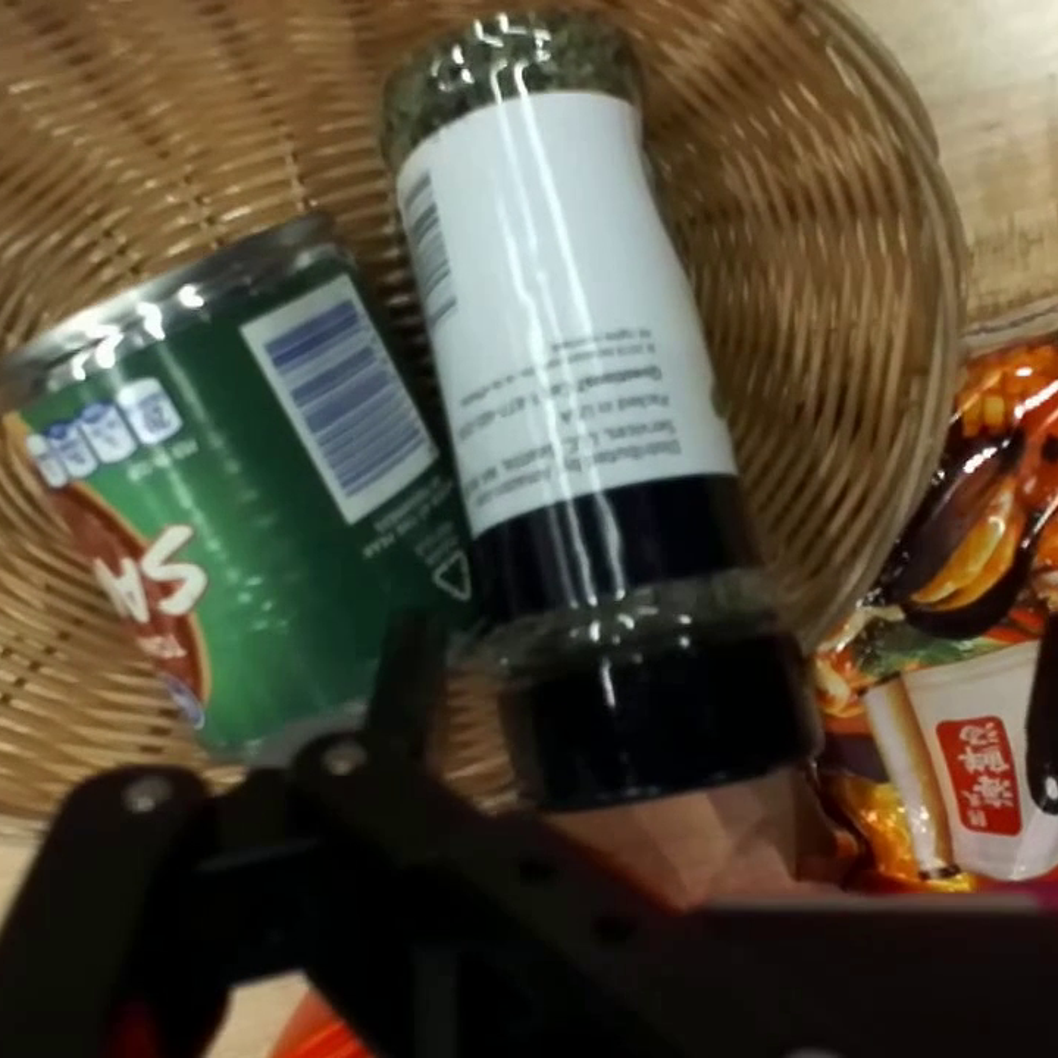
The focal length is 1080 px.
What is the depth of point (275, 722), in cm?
17.1
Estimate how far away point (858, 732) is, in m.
0.229
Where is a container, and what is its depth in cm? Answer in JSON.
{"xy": [644, 651], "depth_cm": 15.3}
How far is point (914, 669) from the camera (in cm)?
22.0
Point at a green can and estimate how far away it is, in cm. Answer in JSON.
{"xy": [221, 428], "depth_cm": 16.3}
